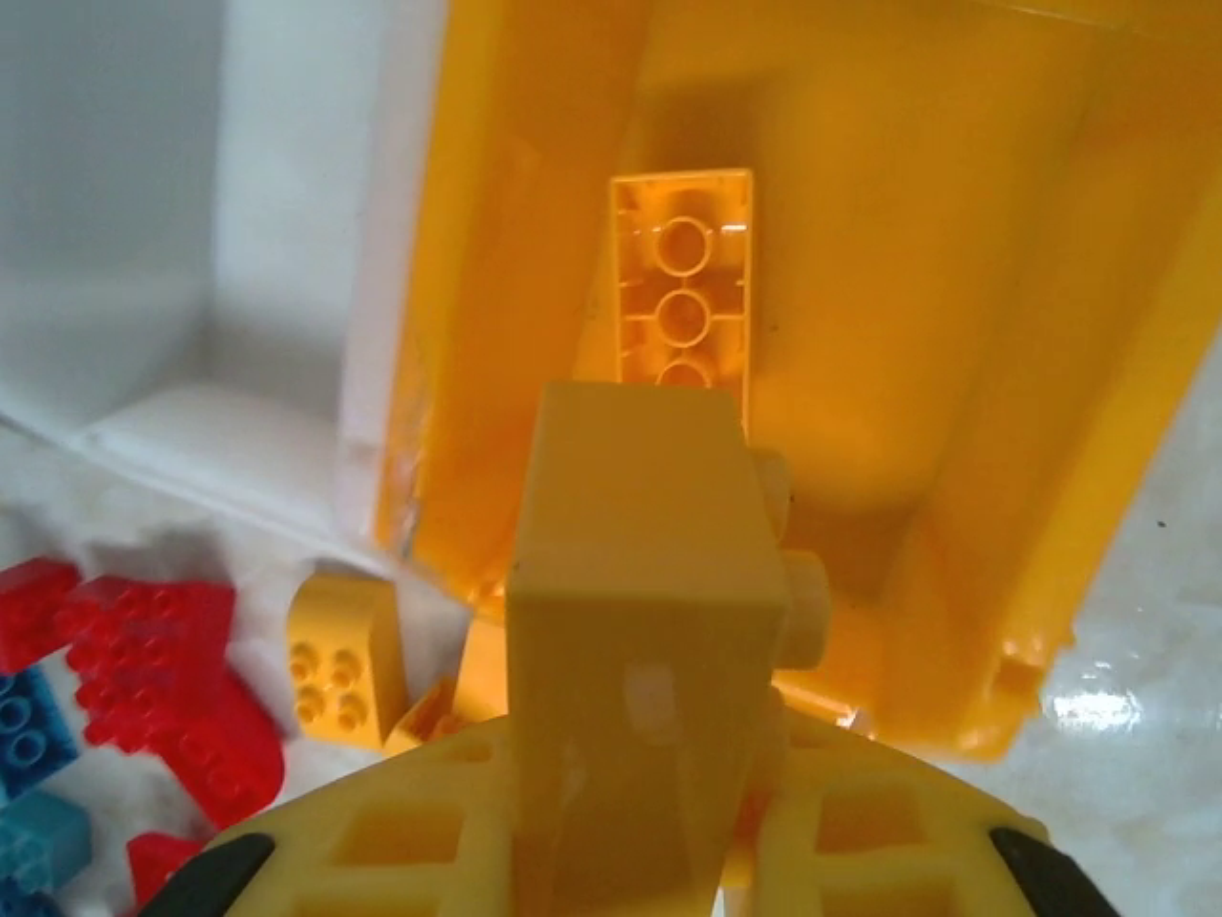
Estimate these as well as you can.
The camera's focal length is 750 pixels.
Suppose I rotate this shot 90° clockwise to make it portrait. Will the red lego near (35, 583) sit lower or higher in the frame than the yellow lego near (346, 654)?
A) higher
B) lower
A) higher
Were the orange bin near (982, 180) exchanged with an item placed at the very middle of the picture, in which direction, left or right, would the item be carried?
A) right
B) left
A) right
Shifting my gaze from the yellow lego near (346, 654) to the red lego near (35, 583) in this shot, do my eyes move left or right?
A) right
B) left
B) left
